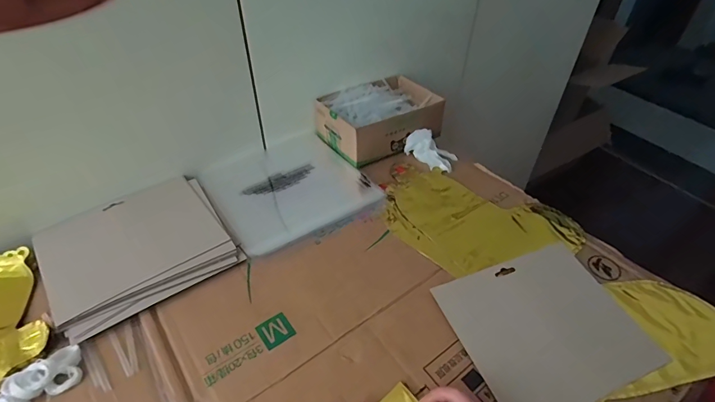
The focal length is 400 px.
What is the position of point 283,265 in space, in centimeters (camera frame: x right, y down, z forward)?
(-9.1, 8.0, 49.0)

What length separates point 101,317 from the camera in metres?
0.430

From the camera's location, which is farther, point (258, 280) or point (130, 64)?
point (130, 64)

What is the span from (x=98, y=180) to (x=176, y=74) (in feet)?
0.742

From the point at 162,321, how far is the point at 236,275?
0.091 m

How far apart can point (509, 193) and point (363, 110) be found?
0.258 meters

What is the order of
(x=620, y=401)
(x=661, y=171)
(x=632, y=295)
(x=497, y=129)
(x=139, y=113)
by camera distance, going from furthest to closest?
(x=661, y=171), (x=497, y=129), (x=139, y=113), (x=632, y=295), (x=620, y=401)

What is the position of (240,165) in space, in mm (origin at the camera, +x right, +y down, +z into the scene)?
(-224, -67, 761)

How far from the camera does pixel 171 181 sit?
2.413ft

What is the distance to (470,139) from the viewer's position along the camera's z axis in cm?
136.8

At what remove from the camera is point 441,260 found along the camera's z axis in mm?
496

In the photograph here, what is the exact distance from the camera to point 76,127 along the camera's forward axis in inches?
25.50

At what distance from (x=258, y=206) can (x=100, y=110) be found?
0.306 meters

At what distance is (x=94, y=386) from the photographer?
0.382 meters

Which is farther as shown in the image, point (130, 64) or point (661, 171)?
point (661, 171)

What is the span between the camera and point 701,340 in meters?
0.436

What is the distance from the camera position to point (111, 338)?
1.371 feet

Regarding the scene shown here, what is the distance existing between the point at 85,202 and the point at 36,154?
0.097 meters

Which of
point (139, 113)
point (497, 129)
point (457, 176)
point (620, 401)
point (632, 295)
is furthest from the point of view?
point (497, 129)

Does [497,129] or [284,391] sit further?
[497,129]

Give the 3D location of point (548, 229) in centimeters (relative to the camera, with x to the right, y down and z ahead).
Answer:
(26.1, 4.0, 54.3)

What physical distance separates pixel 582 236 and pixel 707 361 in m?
0.182

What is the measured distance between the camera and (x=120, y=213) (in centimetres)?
66.7
